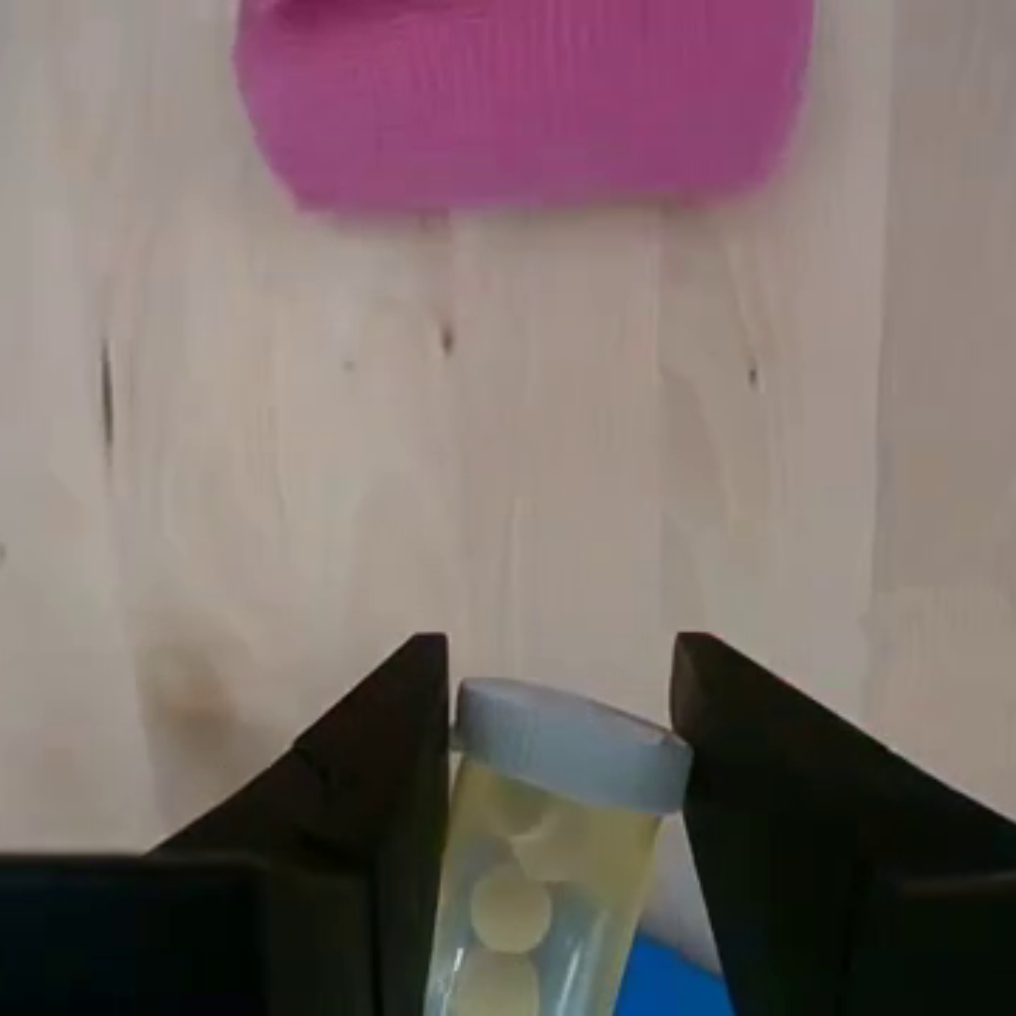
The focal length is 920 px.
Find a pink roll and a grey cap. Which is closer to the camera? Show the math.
Pink roll: at (526, 100), depth ≈ 17.3 cm
Grey cap: at (571, 740), depth ≈ 9.2 cm
Compare the depths: 9.2 < 17.3
Closer: grey cap
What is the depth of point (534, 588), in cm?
23.7
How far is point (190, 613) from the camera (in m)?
0.24
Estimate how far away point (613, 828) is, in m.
0.10
